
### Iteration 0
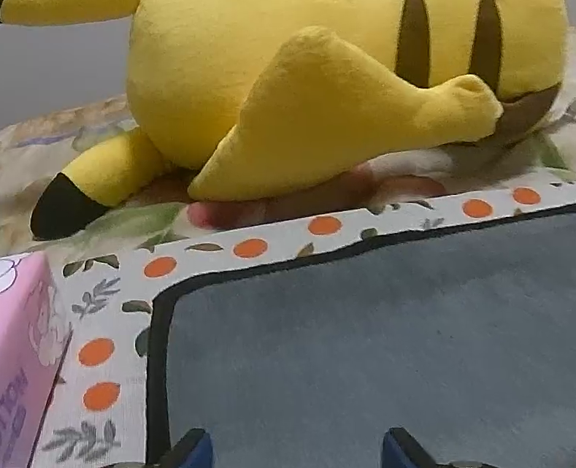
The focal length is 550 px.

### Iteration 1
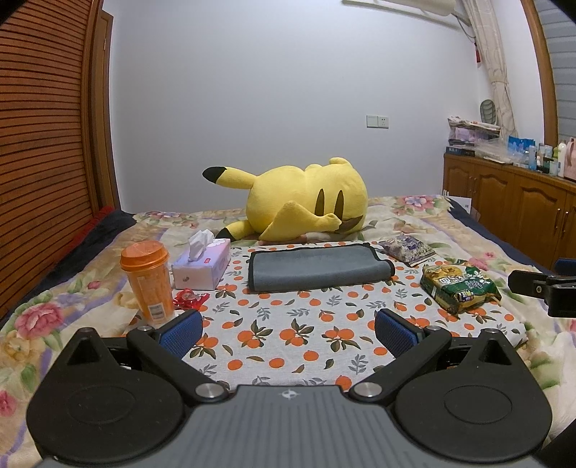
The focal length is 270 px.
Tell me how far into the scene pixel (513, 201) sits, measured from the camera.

Its depth is about 113.2 centimetres.

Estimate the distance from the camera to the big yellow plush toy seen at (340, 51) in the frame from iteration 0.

About 31.2 centimetres from the camera.

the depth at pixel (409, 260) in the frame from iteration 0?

Estimated at 28.7 centimetres.

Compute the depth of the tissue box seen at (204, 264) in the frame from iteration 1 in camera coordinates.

Close to 51.2 centimetres.

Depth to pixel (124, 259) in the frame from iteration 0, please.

The camera is 34.9 centimetres from pixel (124, 259) in the frame from iteration 0.

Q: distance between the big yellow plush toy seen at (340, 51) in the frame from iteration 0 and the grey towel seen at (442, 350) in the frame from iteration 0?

Best guess: 18.6 centimetres.

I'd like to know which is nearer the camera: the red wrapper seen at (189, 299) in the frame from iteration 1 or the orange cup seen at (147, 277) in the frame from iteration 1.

The orange cup is closer to the camera.

